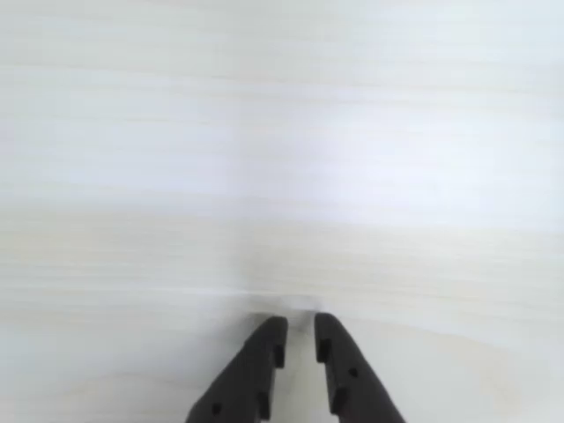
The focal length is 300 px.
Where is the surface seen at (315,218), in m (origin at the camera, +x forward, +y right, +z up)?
(0.123, 0.024, 0.005)

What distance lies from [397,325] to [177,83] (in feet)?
0.430

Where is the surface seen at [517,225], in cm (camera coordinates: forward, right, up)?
(12.0, 10.2, 0.2)

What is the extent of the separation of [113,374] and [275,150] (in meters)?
0.114

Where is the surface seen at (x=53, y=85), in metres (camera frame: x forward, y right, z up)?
(0.124, -0.083, 0.059)

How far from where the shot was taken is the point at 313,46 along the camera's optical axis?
12.1 centimetres

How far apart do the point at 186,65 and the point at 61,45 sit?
5.2 cm

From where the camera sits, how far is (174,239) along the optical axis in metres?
0.125

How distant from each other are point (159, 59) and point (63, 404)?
0.148m

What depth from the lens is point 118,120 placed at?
0.124m

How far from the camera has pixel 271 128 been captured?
122 mm

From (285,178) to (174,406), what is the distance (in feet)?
0.342

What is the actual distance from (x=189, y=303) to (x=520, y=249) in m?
0.134

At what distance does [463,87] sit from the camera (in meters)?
0.120

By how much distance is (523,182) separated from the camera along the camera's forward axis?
0.393ft

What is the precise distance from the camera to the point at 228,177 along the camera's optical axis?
12.3cm

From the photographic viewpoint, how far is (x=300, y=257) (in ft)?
0.405

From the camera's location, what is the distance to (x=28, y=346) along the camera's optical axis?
0.127m
